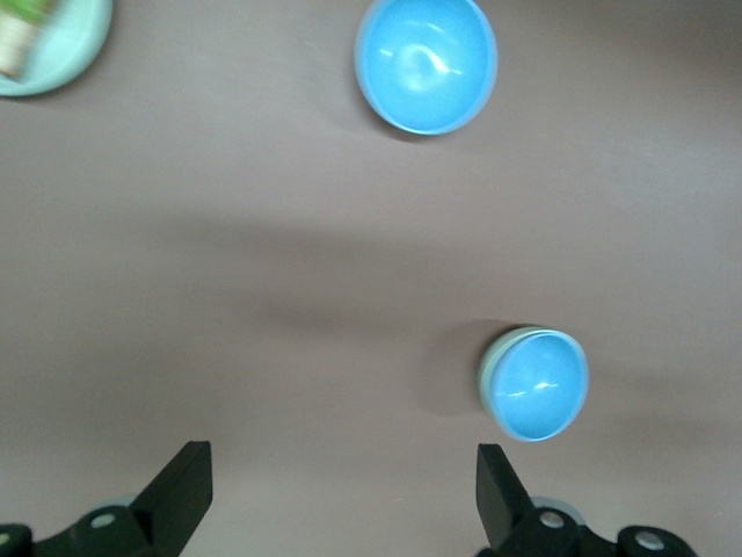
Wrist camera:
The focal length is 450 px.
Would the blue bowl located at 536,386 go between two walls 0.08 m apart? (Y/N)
N
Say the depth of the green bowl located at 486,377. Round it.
0.57 m
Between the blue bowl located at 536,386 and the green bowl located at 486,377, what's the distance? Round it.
0.08 m
